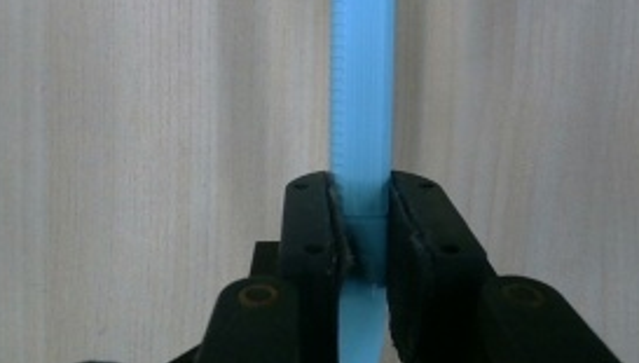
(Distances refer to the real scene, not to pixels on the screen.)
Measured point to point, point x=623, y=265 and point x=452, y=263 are 12.0 centimeters apart.
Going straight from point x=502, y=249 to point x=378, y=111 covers 9.2 centimeters.
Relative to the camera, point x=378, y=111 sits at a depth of 8.5 centimeters.
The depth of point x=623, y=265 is 15.8 centimeters.
